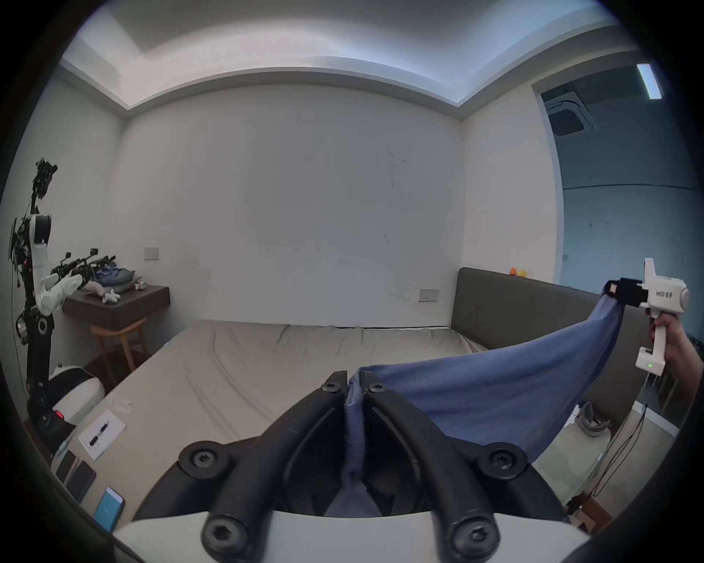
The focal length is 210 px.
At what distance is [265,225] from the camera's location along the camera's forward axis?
1.264 meters

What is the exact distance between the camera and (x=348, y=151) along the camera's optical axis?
127.6 centimetres

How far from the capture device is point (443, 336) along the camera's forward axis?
1415mm

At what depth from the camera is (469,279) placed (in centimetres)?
141.6

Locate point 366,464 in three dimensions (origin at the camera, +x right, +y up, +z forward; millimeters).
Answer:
(7, -93, 80)

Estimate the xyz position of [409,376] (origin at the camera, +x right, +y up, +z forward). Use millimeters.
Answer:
(42, -69, 140)

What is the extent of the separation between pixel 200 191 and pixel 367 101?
1413mm

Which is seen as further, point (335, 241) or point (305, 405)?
point (335, 241)

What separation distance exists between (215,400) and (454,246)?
5.922 ft

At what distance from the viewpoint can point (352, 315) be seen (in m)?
1.485

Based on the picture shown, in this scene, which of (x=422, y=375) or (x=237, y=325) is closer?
(x=422, y=375)

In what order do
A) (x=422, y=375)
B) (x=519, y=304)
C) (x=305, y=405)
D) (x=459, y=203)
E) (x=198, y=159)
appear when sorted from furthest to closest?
(x=459, y=203) > (x=198, y=159) > (x=519, y=304) > (x=422, y=375) > (x=305, y=405)

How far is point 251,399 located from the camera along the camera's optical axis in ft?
2.118

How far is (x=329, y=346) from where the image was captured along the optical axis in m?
1.171

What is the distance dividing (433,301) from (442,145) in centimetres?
130.9

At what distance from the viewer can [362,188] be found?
1343mm

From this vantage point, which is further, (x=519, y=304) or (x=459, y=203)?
(x=459, y=203)

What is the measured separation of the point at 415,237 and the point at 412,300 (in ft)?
1.582

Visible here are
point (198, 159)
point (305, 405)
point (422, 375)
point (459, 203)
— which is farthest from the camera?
point (459, 203)

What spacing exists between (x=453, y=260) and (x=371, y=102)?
4.724ft

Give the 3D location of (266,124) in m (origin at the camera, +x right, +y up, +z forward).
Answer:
(-0.610, 1.126, 1.120)

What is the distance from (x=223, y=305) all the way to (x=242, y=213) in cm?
65.2

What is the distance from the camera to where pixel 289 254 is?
133.0cm
